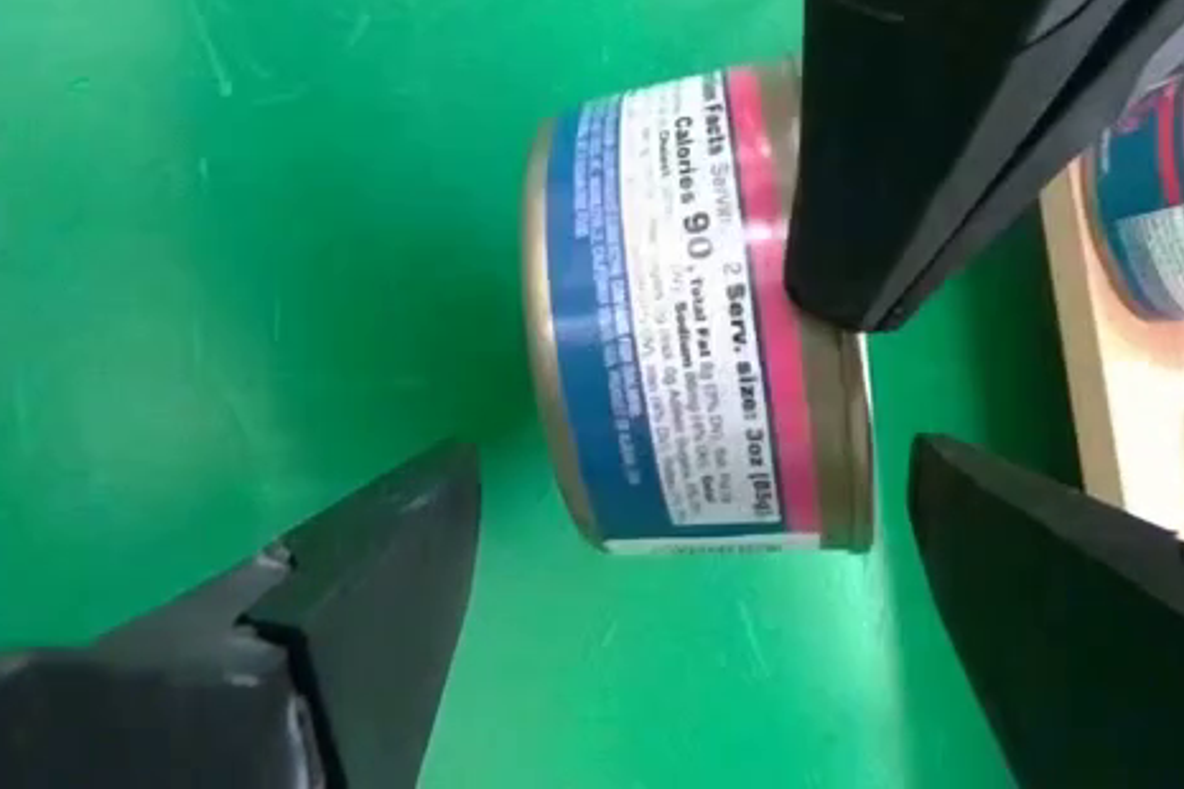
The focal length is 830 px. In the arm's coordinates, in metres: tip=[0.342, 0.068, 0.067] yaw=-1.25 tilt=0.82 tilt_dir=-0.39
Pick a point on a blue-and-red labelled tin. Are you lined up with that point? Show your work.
Blue-and-red labelled tin: at (701, 390)
Going straight down, the gripper lands at: (648, 474)
Offset right in the picture ≈ 0.002 m
Offset up in the picture ≈ 0.011 m
Picture right, in the arm's axes = (cos(yaw), sin(yaw)) = (cos(-1.25), sin(-1.25)) = (0.315, -0.949)
Picture up, in the arm's axes = (-sin(yaw), cos(yaw)) = (0.949, 0.315)
Move = offset right × picture right + offset up × picture up = 0.002 × (0.315, -0.949) + 0.011 × (0.949, 0.315) = (0.011, 0.002) m
Target = tip + move = (0.342, 0.068) + (0.011, 0.002) = (0.353, 0.070) m
Distance to move = √(0.011² + 0.002²) = 0.011 m
Lined up (within 0.02 m)? 0.011 < 0.02, so yes
